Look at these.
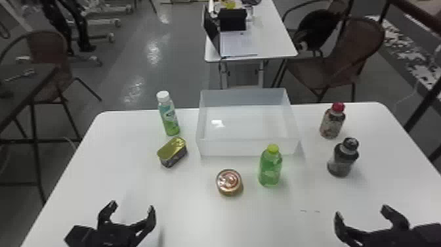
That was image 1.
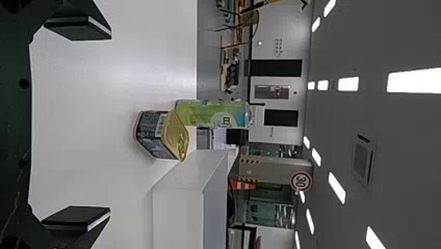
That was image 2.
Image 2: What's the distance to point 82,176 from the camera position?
0.8 ft

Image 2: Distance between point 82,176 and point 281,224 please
32.9 ft

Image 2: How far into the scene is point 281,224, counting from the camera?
29.6 ft

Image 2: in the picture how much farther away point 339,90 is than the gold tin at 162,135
15.8 ft

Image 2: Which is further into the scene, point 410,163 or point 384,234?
Point 384,234

